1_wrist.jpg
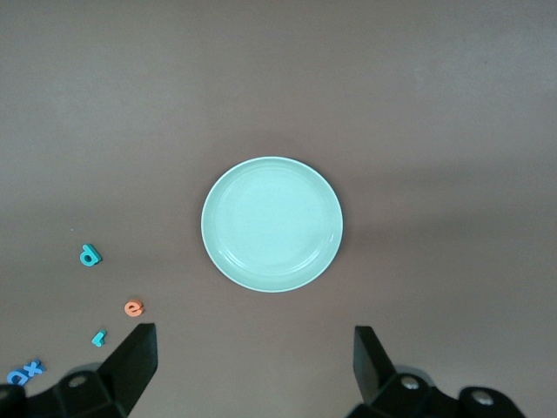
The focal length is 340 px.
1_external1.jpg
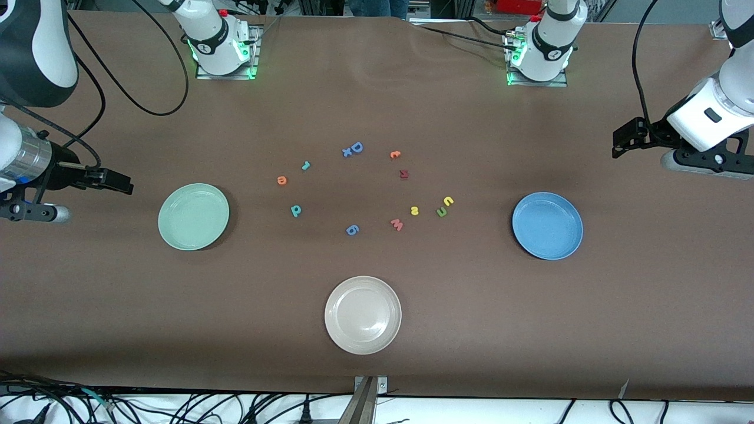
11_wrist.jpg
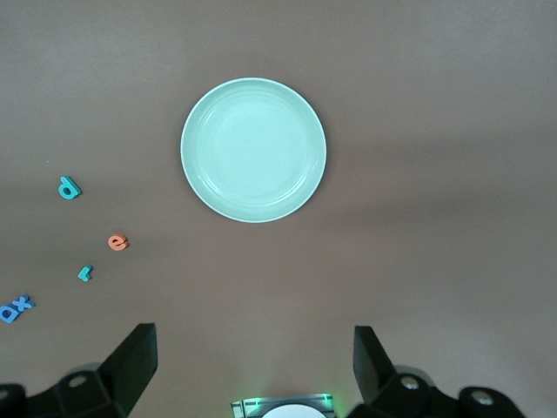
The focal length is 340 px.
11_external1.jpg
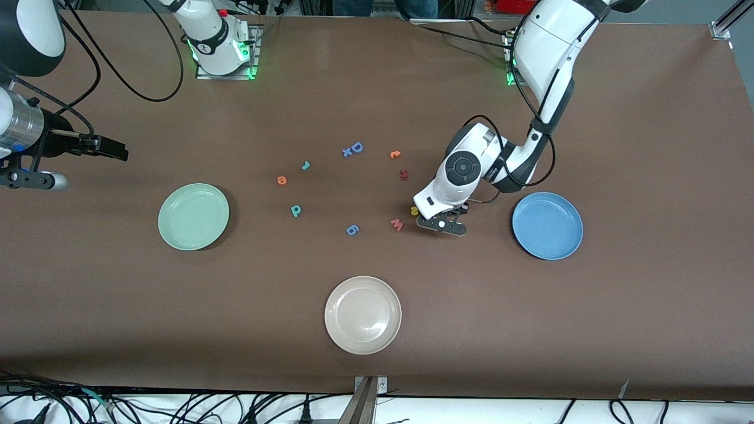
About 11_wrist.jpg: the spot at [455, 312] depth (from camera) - 23.0 inches.
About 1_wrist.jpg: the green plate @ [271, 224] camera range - 19.4 inches.
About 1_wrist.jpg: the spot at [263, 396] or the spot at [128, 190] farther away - The spot at [263, 396].
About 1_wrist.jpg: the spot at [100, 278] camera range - 20.4 inches.
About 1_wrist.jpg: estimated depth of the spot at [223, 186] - 18.4 inches.
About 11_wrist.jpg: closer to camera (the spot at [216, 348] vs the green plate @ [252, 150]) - The green plate @ [252, 150].
